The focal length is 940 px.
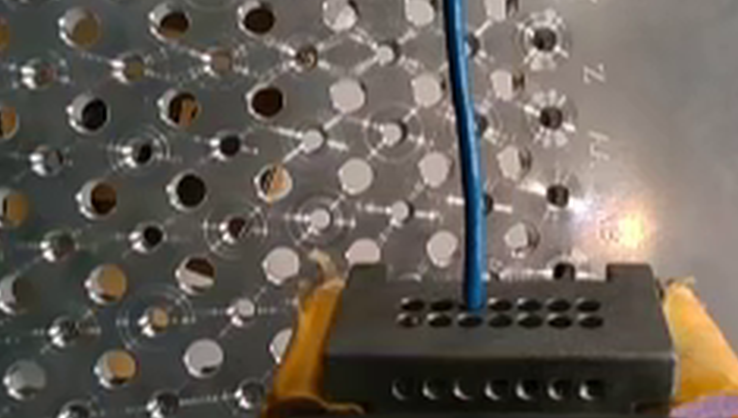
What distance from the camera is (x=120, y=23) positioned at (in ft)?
0.76

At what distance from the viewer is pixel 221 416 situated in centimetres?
23.5

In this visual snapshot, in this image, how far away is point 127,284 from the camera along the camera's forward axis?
0.23m

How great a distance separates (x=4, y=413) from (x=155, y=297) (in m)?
0.04

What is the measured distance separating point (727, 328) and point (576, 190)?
5.5 centimetres

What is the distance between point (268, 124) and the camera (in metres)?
0.23

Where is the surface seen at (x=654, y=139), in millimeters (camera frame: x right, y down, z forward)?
(74, -18, 238)

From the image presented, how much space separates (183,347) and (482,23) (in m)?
0.11

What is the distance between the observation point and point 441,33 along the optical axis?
0.768ft

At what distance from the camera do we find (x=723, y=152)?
0.24 metres

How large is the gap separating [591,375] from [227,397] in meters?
0.15

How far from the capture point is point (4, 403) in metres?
0.23

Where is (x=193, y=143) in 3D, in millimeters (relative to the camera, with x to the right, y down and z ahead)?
(-41, -16, 232)

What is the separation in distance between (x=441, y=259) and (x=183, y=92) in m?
0.07

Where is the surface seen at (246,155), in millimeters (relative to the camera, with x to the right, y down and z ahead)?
(-29, -13, 233)

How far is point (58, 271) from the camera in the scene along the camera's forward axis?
232mm

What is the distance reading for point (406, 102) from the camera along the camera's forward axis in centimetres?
23.4

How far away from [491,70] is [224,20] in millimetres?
66
